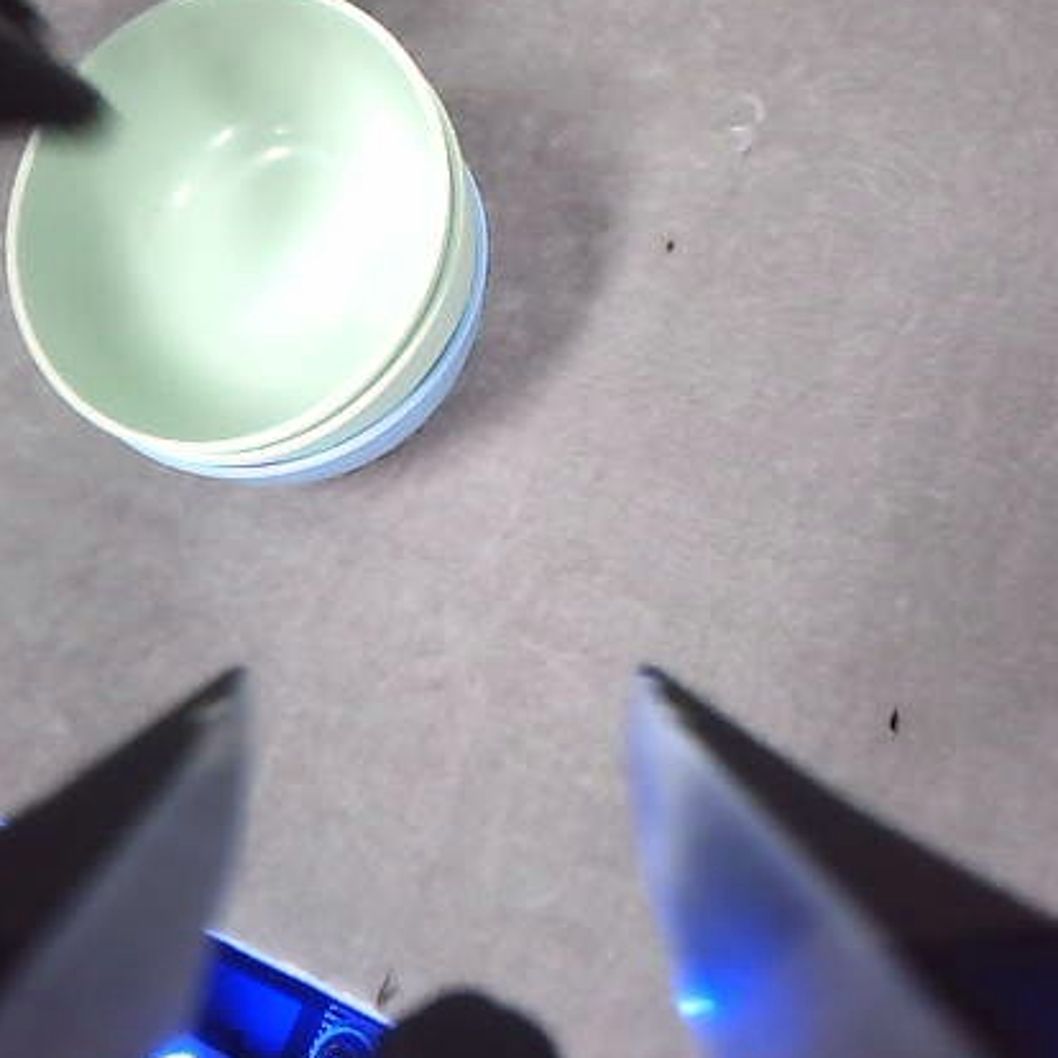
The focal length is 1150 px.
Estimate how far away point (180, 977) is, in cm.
10.4
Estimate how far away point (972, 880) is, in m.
0.087
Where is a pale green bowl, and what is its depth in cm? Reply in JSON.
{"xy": [228, 249], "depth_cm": 38.7}
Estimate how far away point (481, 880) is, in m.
0.336
